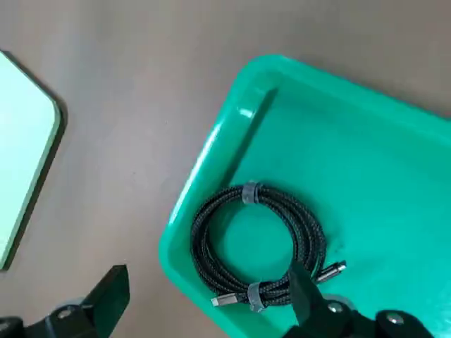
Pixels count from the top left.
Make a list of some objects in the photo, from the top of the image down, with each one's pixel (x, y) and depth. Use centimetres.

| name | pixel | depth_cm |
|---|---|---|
| light green board | [29, 118] | 48.4 |
| green plastic tray | [374, 167] | 24.0 |
| coiled black braided cable | [307, 235] | 25.1 |

